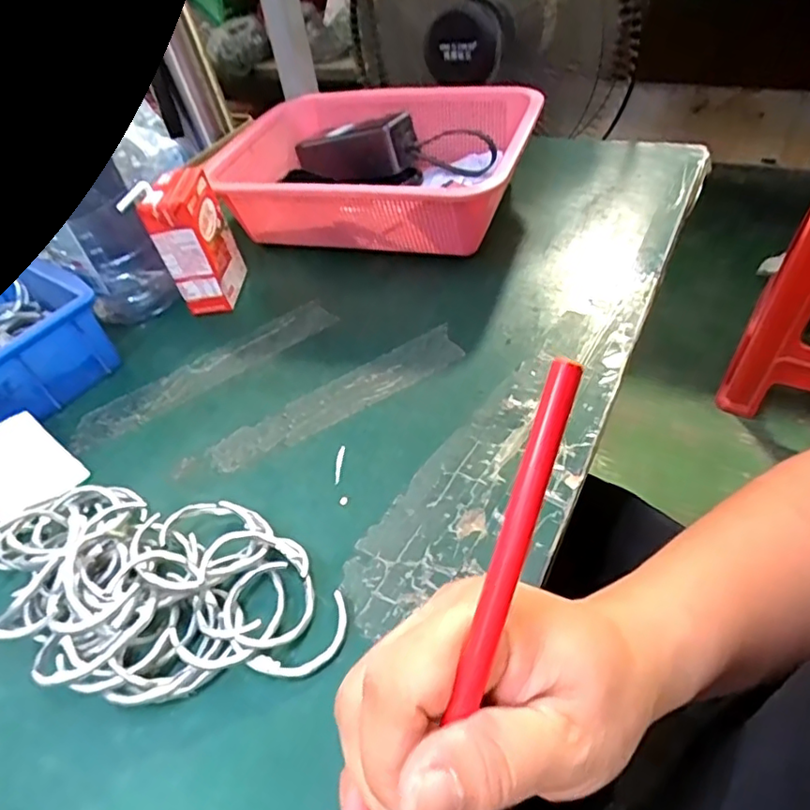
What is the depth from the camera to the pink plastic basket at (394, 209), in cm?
59.4
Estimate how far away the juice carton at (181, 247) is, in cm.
51.5
